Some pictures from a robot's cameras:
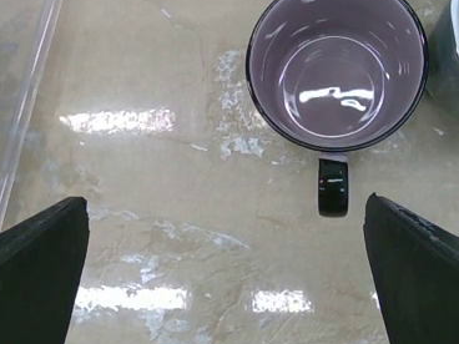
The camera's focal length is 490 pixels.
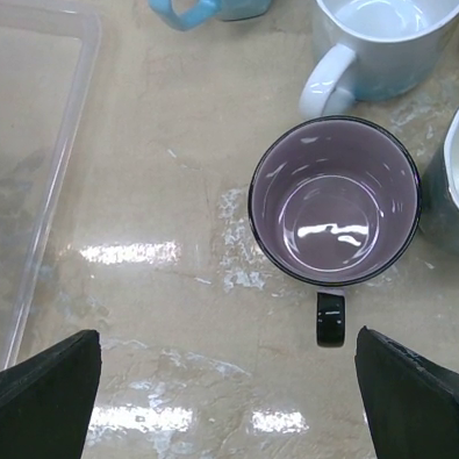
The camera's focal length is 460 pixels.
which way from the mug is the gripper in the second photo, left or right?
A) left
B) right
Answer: A)
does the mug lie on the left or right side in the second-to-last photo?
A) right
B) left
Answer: A)
